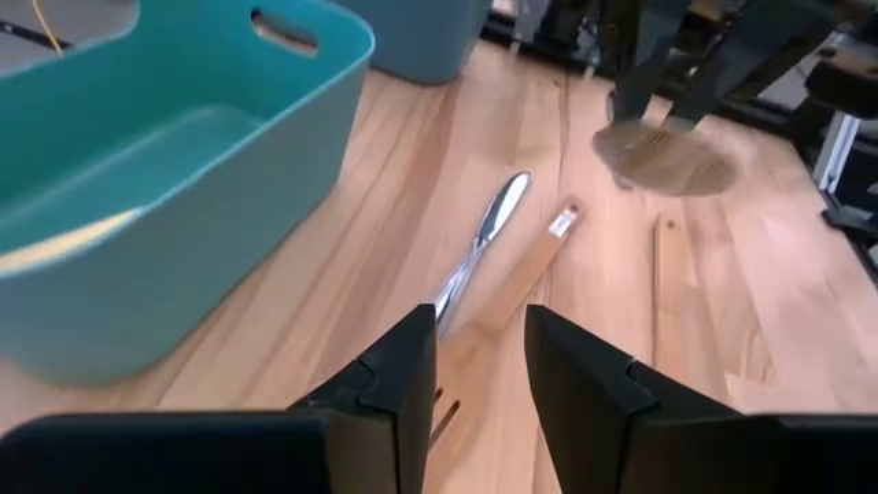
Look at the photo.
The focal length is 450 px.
To point my fingers straight at the teal bin at (174, 129), up or down in my image?
Up.
Please estimate how far the silver utensil lies ahead of the gripper tips along its pointing axis. Report lengths in inches.
About 11.7 in.
Tell me whether the teal bin at (174, 129) sits left of the fingers. True or false?
True.
For alignment with the silver utensil, is a left correction of the hand required? True or false?
False.
Depth reading at the teal bin at (174, 129)? Report lengths in inches.
About 14.2 in.
